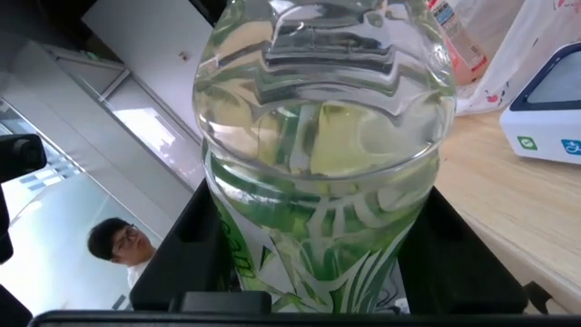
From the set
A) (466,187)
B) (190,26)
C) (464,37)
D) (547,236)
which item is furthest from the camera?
(190,26)

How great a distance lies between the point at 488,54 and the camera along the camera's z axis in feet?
1.881

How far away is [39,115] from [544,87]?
2616 mm

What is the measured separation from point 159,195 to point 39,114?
0.947 m

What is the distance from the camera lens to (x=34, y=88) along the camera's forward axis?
1976mm

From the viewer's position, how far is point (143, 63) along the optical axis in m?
2.776

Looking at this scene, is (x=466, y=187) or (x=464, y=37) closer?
(x=466, y=187)

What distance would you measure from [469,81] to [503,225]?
39.2cm

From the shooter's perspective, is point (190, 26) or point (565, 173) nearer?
point (565, 173)

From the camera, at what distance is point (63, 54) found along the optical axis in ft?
6.614

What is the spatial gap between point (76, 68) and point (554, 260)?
103.72 inches

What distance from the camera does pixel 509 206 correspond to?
1.015ft

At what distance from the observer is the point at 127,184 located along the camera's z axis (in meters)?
2.170

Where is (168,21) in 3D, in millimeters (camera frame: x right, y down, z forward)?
(-1097, -1279, 2695)

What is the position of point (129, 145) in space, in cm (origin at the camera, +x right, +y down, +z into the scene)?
(-115.6, -12.1, 215.1)

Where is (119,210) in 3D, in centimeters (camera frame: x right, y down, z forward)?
(-130.3, 36.6, 227.9)

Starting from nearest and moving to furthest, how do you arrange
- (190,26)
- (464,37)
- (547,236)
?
1. (547,236)
2. (464,37)
3. (190,26)

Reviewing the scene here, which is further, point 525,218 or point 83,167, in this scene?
point 83,167

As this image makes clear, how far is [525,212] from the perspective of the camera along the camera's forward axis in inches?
11.52

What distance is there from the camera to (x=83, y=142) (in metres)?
2.088

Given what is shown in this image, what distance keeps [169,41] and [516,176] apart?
2983 millimetres

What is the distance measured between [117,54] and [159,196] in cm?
148.8

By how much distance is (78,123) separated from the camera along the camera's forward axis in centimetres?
205.8
